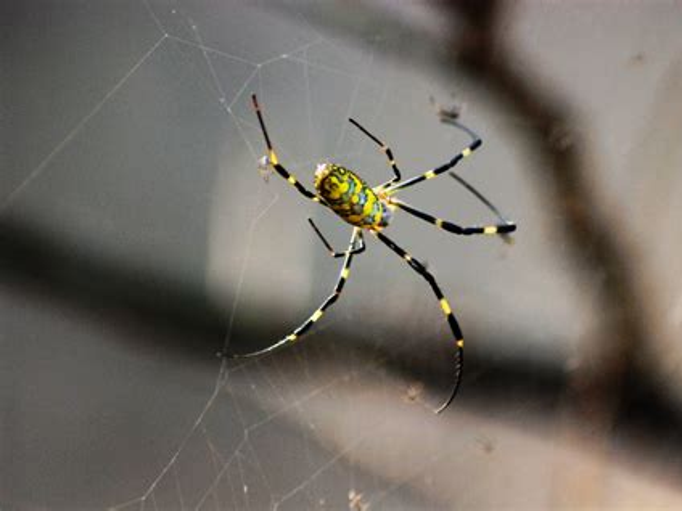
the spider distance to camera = 241 mm.
